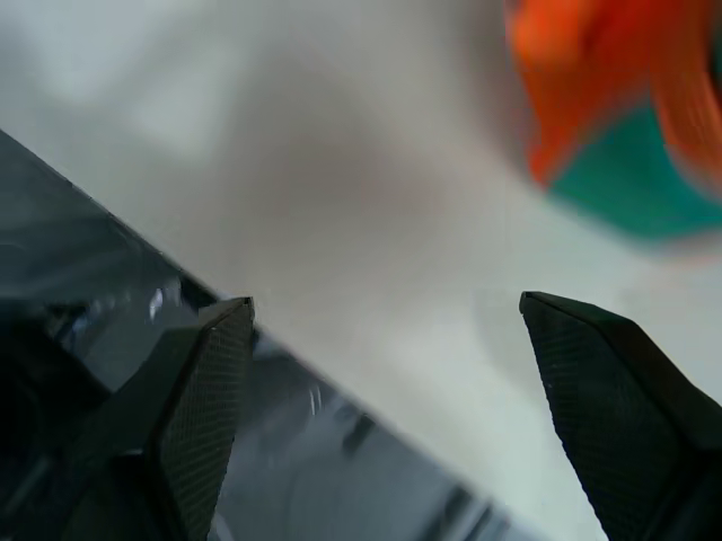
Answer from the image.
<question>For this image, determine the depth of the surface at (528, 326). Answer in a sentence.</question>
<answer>The distance between the lens and the surface at (528, 326) is 10.3 cm.</answer>
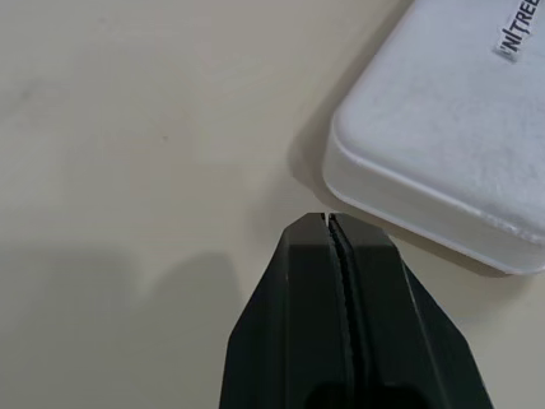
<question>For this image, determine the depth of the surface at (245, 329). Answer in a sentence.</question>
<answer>The distance between the lens and the surface at (245, 329) is 6.7 cm.</answer>
